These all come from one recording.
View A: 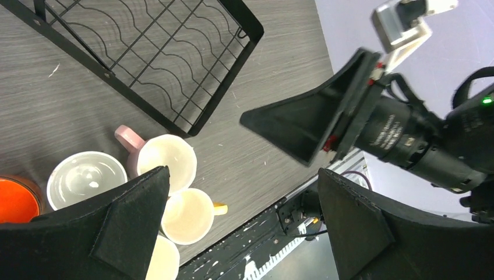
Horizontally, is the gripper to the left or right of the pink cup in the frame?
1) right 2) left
1) right
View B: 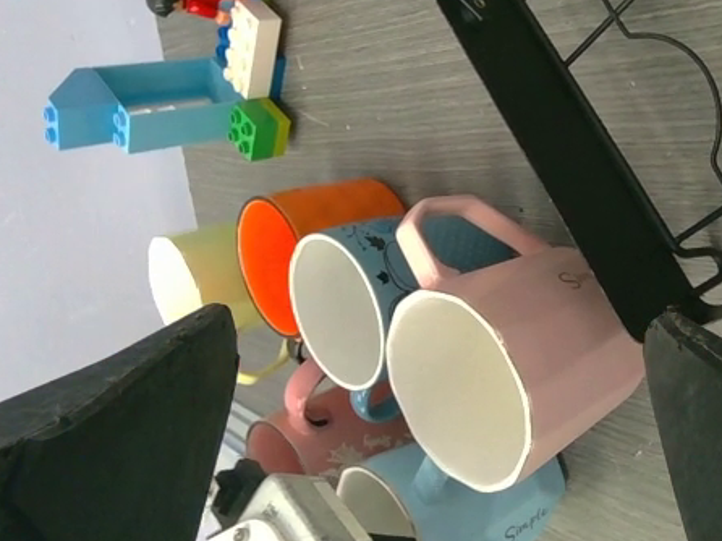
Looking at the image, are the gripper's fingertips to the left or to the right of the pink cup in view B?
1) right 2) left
2) left
